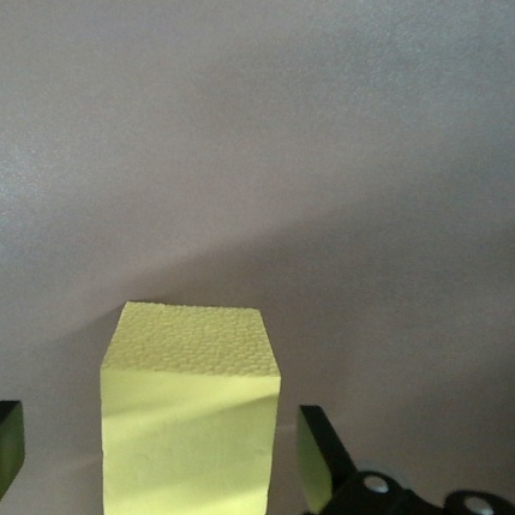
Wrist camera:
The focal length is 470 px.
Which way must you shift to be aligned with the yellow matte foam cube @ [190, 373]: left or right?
right
